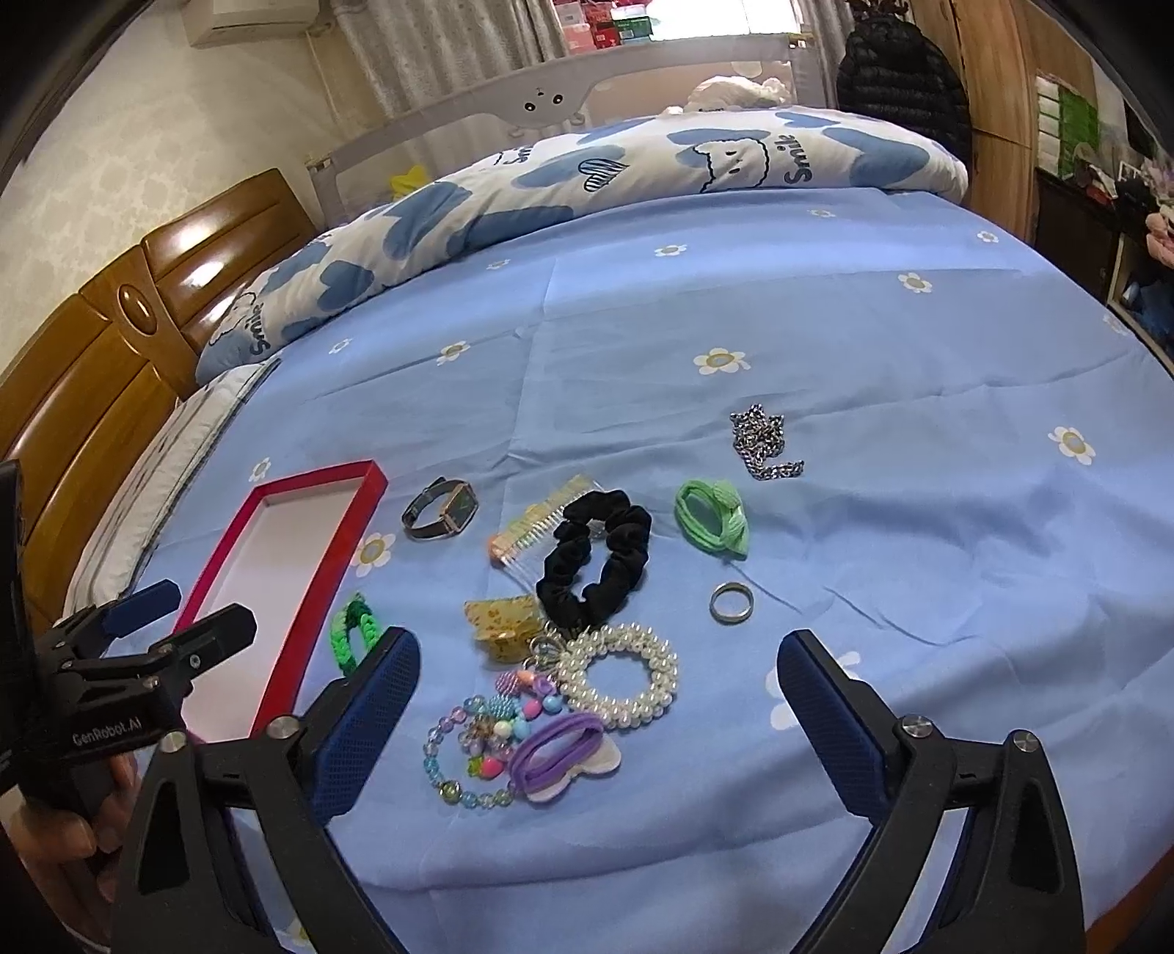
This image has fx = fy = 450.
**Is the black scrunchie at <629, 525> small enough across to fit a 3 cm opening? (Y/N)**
N

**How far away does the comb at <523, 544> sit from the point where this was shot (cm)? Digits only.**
29

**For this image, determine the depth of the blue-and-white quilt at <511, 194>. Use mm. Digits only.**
738

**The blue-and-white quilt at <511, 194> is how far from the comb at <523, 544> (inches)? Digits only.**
31

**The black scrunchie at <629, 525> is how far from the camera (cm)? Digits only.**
26

